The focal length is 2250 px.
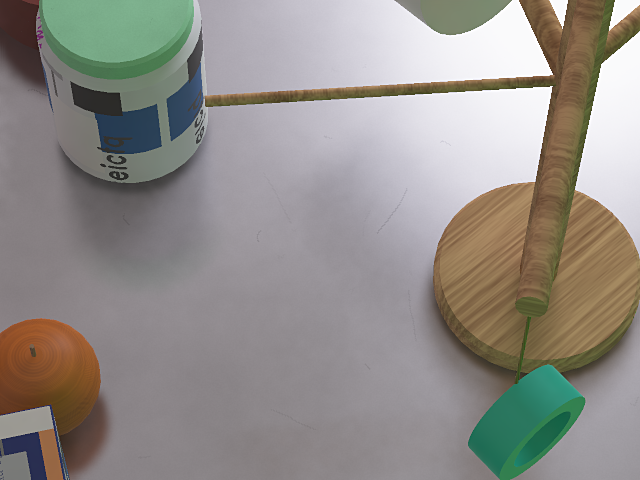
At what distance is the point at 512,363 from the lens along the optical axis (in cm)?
118.0

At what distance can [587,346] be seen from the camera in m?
1.181

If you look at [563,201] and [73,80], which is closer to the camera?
[563,201]

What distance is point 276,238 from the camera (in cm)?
122.7

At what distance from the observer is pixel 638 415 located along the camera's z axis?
46.37 inches

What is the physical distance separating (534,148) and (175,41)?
22.7 cm

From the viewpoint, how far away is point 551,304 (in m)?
1.193

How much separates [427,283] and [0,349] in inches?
9.26

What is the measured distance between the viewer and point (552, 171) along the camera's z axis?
2.859 ft

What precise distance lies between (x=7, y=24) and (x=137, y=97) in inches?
6.01

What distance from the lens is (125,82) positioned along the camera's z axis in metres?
1.151

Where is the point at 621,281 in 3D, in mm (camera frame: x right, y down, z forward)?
(161, 22, 1199)

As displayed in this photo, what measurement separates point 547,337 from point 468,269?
5.7 centimetres

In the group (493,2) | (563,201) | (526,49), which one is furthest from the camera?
(526,49)

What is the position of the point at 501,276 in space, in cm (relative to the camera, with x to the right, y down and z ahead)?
(9.7, 2.0, 120.0)

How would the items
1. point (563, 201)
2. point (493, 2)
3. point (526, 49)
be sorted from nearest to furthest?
point (563, 201) → point (493, 2) → point (526, 49)

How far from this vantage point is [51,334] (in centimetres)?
113.8

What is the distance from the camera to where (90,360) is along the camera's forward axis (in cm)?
114.4

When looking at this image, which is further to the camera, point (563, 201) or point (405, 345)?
point (405, 345)

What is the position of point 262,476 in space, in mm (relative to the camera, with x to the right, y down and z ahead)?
(-30, 122, 1161)

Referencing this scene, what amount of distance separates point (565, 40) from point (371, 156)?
270 mm

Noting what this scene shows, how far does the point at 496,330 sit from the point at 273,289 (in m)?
0.123

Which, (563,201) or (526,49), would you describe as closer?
(563,201)
